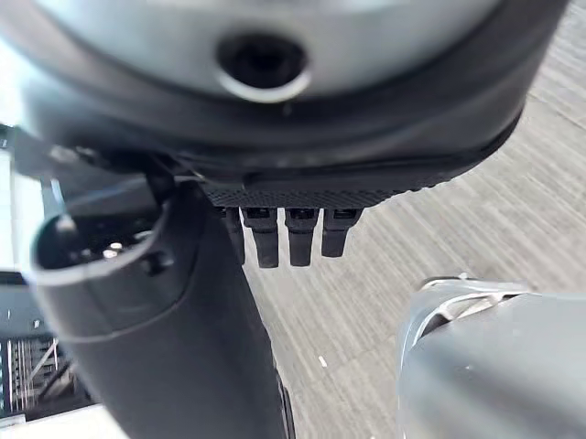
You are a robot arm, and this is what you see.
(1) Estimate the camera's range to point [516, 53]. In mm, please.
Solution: roughly 44 millimeters
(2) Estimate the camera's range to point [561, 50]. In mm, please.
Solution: roughly 556 millimeters
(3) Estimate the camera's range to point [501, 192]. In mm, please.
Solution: roughly 596 millimeters
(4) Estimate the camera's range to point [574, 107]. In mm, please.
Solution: roughly 539 millimeters
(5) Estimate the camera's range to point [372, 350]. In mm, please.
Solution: roughly 728 millimeters
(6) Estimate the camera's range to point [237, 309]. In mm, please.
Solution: roughly 60 millimeters
